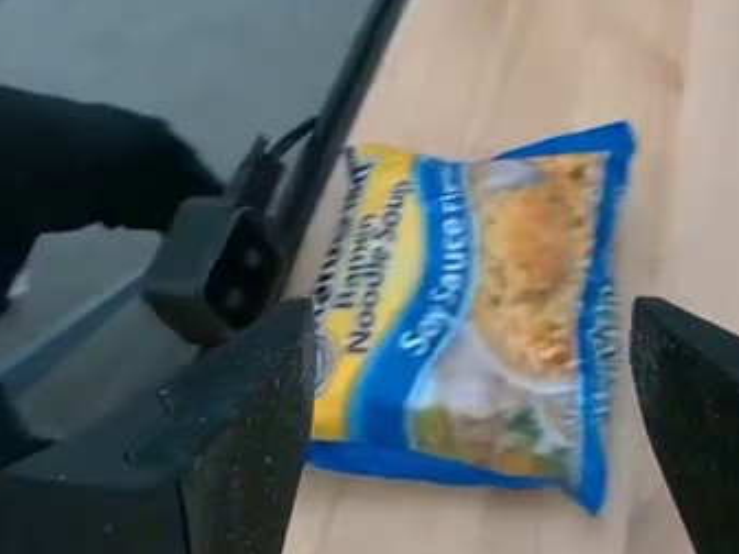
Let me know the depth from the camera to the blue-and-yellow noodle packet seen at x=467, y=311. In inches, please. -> 9.3 in
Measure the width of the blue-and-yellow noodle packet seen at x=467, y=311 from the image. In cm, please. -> 10.5 cm
